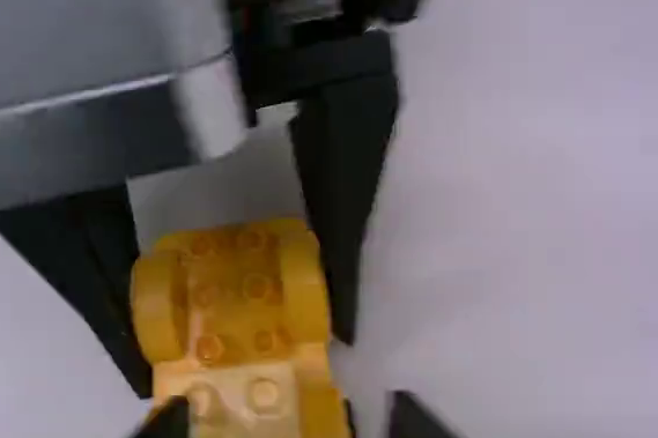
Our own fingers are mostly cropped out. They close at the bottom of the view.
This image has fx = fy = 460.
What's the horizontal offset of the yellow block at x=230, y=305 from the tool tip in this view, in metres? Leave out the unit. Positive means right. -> -0.018
